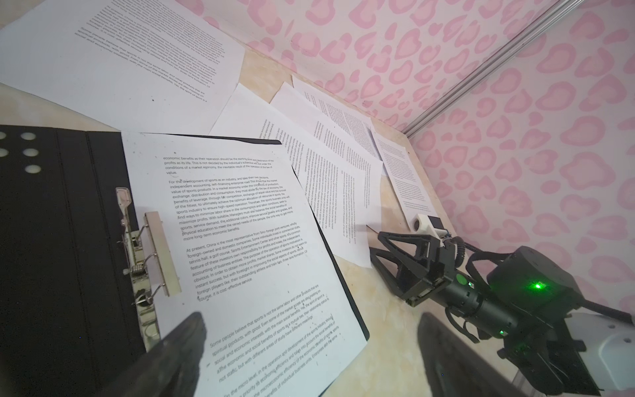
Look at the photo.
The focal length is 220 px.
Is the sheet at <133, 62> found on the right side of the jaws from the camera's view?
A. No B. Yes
A
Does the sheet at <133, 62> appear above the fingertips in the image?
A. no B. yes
B
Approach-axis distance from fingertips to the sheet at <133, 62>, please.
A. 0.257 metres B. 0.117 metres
A
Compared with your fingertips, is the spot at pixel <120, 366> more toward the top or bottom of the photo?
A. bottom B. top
A
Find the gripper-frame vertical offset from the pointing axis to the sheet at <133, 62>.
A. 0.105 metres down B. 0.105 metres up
B
